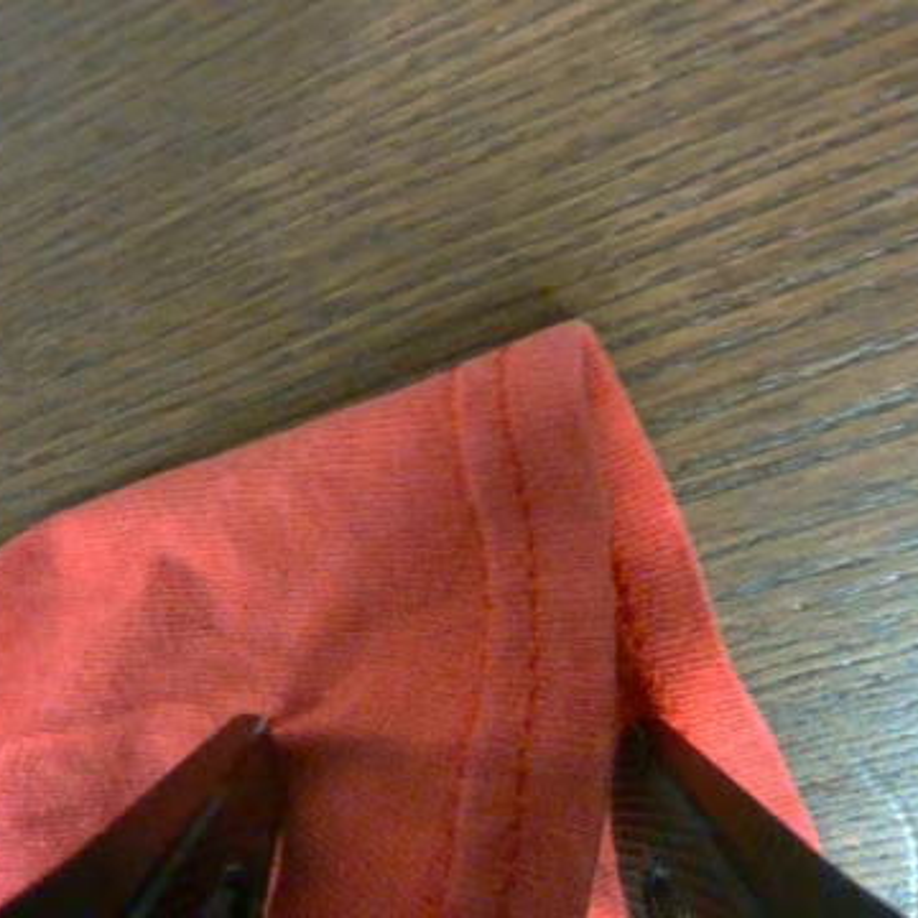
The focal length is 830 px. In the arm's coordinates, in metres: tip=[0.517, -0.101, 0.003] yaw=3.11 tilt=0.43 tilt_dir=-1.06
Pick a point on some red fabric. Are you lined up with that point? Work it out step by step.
Red fabric: at (404, 577)
Where the gripper would land: (442, 759)
Offset right in the image ≈ -0.005 m
Offset up in the image ≈ 0.021 m
Image right, in the arm's axes = (cos(yaw), sin(yaw)) = (cos(3.11), sin(3.11)) = (-1.000, 0.032)
Image up, in the arm's axes = (-sin(yaw), cos(yaw)) = (-0.032, -1.000)
Move = offset right * image right + offset up * image up = -0.005 * (-1.000, 0.032) + 0.021 * (-0.032, -1.000) = (0.004, -0.021) m
Goal = tip + move = (0.517, -0.101) + (0.004, -0.021) = (0.521, -0.122) m
Length of the move = sqrt(0.004^2 + (-0.021)^2) = 0.021 m
Lined up (within 0.02 m)? 0.021 >= 0.02, so no
